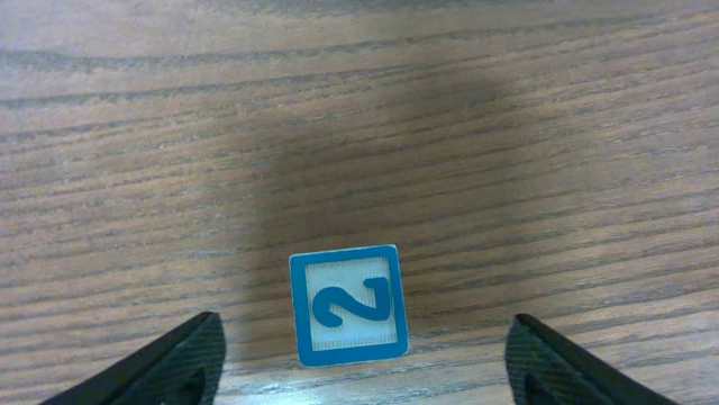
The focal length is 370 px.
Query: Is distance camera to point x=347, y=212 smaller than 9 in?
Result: yes
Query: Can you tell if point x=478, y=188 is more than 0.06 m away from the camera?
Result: yes
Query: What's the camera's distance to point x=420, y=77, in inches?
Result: Point x=420, y=77 appears at a camera distance of 5.4 in.
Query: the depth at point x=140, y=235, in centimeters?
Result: Along the camera's viewing axis, point x=140, y=235 is 13.1 cm out.
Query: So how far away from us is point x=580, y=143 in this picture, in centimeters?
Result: From the lens, point x=580, y=143 is about 13.1 cm away.
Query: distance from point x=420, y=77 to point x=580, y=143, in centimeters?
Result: The 3D distance between point x=420, y=77 and point x=580, y=143 comes to 6.3 cm.
